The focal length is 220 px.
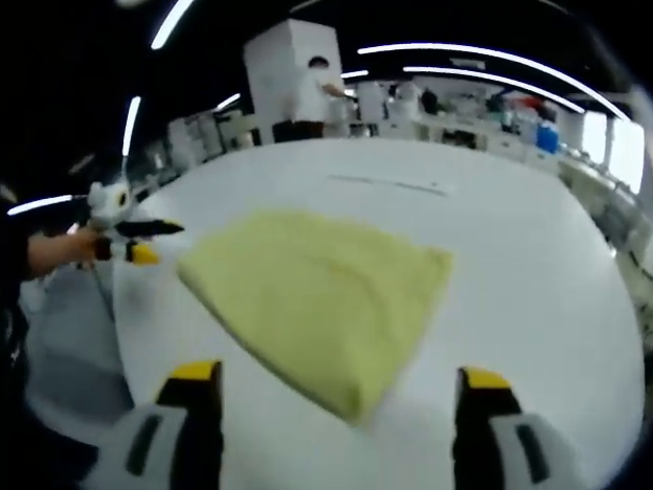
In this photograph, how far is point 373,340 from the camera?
17.0 centimetres

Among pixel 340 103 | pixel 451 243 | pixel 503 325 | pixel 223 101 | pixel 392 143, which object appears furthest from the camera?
pixel 223 101

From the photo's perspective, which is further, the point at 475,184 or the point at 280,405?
the point at 475,184

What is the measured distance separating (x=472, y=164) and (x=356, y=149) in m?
0.45

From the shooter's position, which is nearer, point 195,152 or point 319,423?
point 319,423

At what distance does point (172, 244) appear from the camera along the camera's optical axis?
0.41 meters

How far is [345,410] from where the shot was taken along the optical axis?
12.5 cm

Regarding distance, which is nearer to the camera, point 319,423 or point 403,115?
point 319,423

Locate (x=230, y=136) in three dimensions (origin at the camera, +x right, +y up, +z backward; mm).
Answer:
(-2742, 3151, -5338)

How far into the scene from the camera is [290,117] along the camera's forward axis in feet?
8.55

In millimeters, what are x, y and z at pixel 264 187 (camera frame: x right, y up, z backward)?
(-171, 158, -574)

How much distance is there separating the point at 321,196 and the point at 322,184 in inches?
2.85

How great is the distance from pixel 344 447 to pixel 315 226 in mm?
290

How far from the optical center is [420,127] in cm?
215.6

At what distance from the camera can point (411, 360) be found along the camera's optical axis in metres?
0.15

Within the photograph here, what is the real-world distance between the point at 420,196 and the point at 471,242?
0.528 ft

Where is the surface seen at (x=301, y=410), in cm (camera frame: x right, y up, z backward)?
(-2.0, -12.3, -12.9)

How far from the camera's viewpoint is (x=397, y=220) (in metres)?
0.33

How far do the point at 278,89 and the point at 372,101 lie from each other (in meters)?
1.32

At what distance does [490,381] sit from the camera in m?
0.07

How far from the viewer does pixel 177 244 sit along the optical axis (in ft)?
1.33

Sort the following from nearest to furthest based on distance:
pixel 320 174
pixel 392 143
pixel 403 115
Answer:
1. pixel 320 174
2. pixel 392 143
3. pixel 403 115

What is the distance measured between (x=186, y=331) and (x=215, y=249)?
0.16 m
